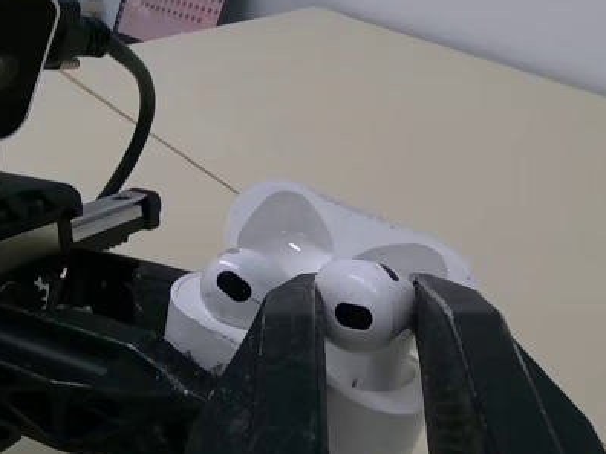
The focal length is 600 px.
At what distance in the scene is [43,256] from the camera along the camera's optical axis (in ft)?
0.458

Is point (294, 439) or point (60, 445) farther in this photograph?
point (60, 445)

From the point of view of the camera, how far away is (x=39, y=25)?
131mm

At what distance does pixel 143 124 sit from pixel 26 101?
0.236ft

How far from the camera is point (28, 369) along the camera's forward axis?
0.348ft

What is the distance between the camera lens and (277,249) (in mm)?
123

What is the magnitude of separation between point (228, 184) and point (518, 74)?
0.376m

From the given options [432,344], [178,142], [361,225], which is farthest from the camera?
[178,142]

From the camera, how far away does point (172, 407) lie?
3.93 inches

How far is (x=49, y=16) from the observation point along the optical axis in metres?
0.132

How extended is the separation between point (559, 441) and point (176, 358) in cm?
6.8

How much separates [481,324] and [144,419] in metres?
0.059

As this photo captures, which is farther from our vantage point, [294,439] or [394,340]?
[394,340]

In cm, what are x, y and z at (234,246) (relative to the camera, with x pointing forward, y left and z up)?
(12.6, 1.4, -0.4)

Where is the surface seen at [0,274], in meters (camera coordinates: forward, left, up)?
(0.129, 0.065, -0.010)

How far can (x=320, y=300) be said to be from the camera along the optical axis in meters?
0.092

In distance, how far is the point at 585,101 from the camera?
0.583 meters

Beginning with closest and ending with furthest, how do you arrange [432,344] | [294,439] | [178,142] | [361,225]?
1. [294,439]
2. [432,344]
3. [361,225]
4. [178,142]

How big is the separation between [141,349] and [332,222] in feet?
0.143

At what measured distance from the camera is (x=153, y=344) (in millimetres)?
110

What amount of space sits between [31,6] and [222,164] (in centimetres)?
34.7

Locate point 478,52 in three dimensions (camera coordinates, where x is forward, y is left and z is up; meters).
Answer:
(0.703, -0.206, 0.206)

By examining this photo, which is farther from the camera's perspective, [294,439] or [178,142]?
[178,142]
